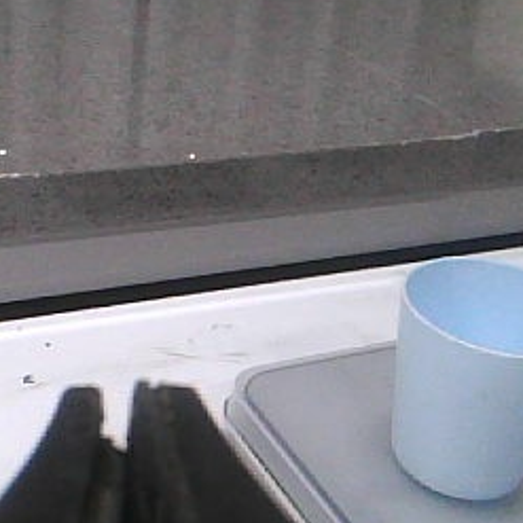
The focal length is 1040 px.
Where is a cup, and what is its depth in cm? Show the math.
Location: (483, 435)
Endpoints: (438, 489), (513, 264)
Span in pixels = √((513 - 438)² + (489 - 264)²) = 237 px
Physical span ≈ 10.2 cm
Depth = focal length × physical span / span in pixels = 1040 × 10.2 / 237 = 44.8 cm
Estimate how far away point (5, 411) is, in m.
0.535
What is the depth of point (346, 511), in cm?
43.2
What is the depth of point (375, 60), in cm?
80.2
